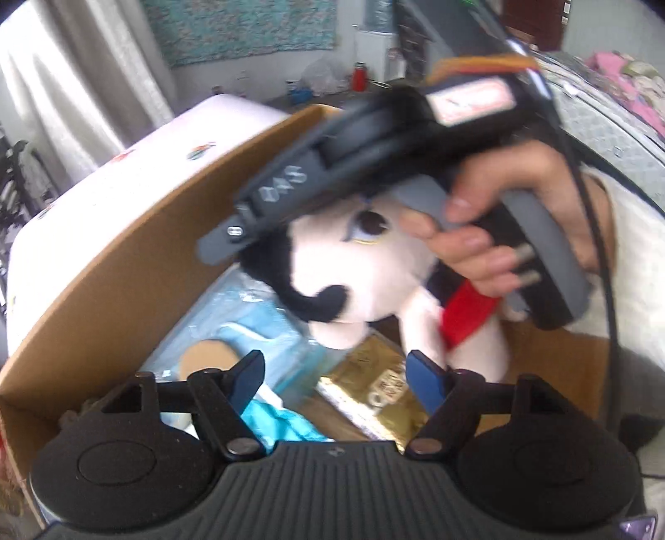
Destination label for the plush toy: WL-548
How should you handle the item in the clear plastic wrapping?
Grip gently, avoid tearing the plastic
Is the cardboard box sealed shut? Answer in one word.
No
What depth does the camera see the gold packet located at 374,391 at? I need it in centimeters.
About 17.7 cm from the camera.
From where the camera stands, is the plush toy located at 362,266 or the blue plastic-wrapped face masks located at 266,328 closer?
The plush toy is in front.
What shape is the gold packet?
Roughly rectangular
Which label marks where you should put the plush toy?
The plush toy should go to WL-548.
